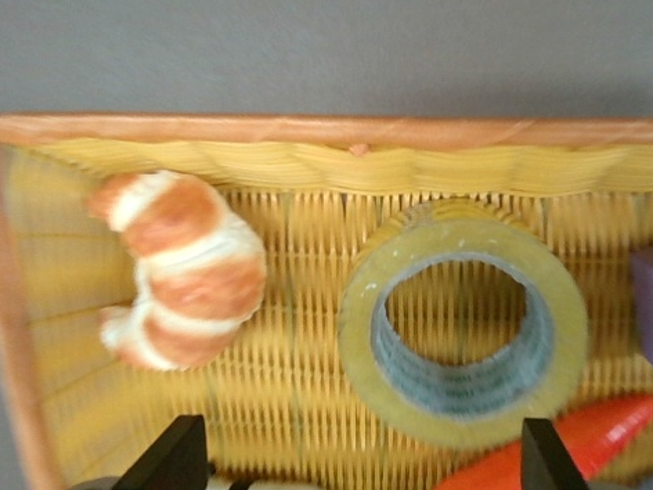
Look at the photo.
If the croissant were pushed sideways until it fit snugly against the tape, which way would it travel in the photo, left or right?
right

In a copy of this image mirrored top-to-bottom, is the croissant to the left or right of the tape?
left

Reading the picture upward from its lower edge, which comes last, the croissant or the tape?
the croissant

